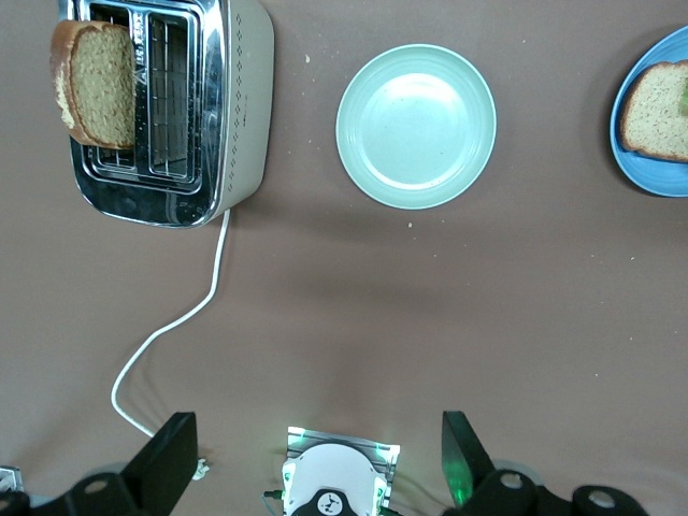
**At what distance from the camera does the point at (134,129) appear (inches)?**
15.3 inches

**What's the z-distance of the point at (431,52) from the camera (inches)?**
19.4 inches

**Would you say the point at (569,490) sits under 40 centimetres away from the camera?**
No

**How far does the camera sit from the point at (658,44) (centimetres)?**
47.3 centimetres

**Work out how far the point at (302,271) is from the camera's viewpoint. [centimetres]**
62.2 centimetres

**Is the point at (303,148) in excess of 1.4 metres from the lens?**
No

